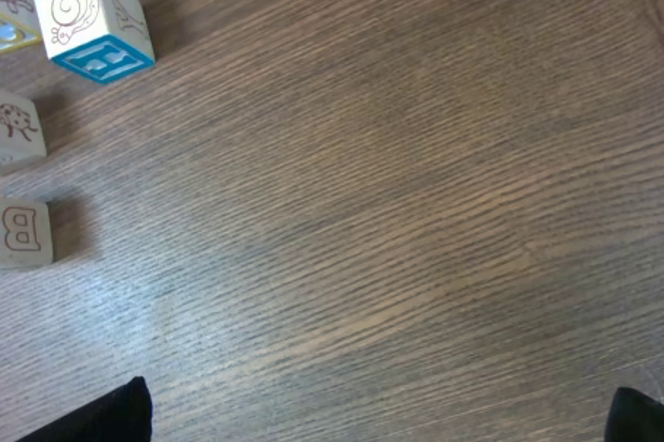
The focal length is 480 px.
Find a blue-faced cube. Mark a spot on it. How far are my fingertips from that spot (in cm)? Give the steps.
Where the fingertips would meet: pixel (378, 409), depth ≈ 9.5 cm
Blue-faced cube: pixel (94, 24), depth ≈ 18.8 cm
Ahead = object depth − fingertip depth = 18.8 − 9.5 = 9.3 cm
Right of the fingertips ≈ -11.4 cm
Down from the fingertips ≈ -12.0 cm
Straight-line distance = √(ahead² + right² + down²) = √(9.3² + (-11.4)² + (-12.0)²) = 19.0 cm
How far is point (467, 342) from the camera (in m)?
0.19
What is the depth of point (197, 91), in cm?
21.2
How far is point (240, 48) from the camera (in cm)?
21.0
